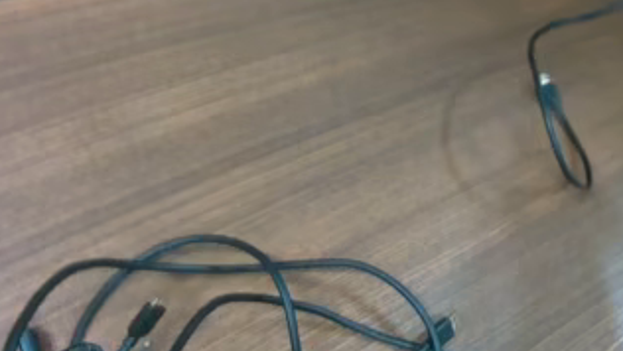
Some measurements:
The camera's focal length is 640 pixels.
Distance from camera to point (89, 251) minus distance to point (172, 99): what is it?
-8 centimetres

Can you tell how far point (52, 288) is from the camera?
44 centimetres

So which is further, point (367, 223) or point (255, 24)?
point (255, 24)

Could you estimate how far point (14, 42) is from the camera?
54 centimetres

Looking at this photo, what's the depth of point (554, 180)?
55 centimetres

